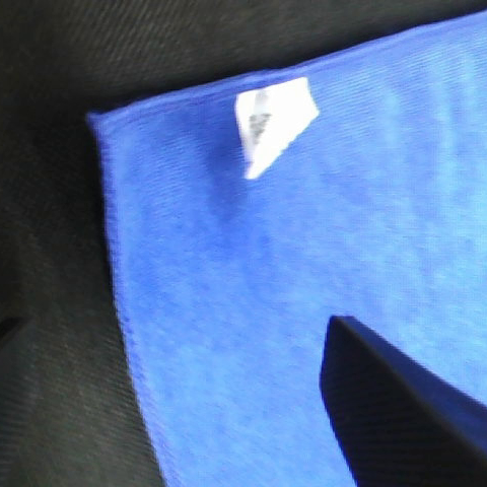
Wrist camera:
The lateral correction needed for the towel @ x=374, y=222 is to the right.
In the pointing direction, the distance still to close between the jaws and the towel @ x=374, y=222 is 7.5 cm.
